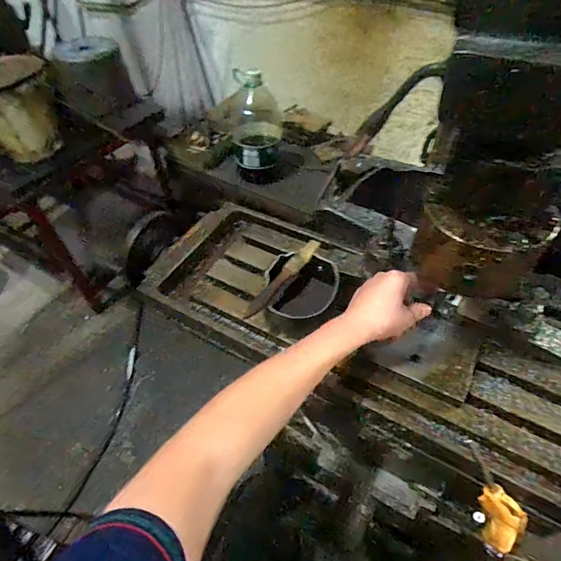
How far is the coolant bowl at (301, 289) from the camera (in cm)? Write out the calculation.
Opposite edges: (264, 277), (339, 277)
True size across the view ≈ 10.2 cm
Size in the image = 339 − 264 = 75 px
Focal length ≈ 400 px
Depth = focal length × true size / size in the image = 400 × 10.2 / 75 = 54.4 cm
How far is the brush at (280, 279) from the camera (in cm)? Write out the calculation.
Opposite edges: (316, 241), (245, 319)
True size across the view ≈ 13.9 cm
Size in the image = √((316 − 245)² + (319 − 241)²) = 105 px
Depth = focal length × true size / size in the image = 400 × 13.9 / 105 = 53.0 cm
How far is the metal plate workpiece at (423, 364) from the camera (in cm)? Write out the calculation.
Opposite edges: (366, 347), (466, 397)
True size across the view ≈ 13.8 cm
Size in the image = √((466 − 366)² + (397 − 347)²) = 112 px
Depth = focal length × true size / size in the image = 400 × 13.8 / 112 = 49.3 cm
